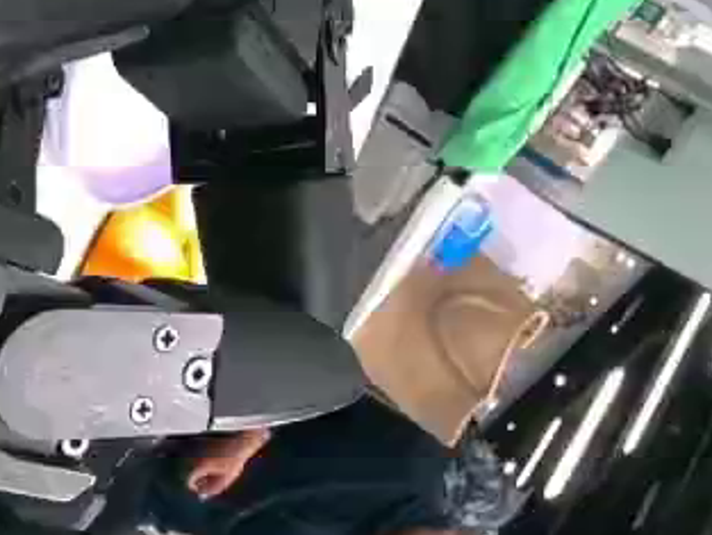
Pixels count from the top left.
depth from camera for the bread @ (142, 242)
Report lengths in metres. Approximately 0.432 metres.
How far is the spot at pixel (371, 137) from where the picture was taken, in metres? Approximately 1.164 metres.
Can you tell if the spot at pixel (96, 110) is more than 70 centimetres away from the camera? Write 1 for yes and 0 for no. 0
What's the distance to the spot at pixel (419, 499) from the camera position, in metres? Approximately 1.591 metres.
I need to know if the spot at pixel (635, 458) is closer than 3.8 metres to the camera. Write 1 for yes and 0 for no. 0
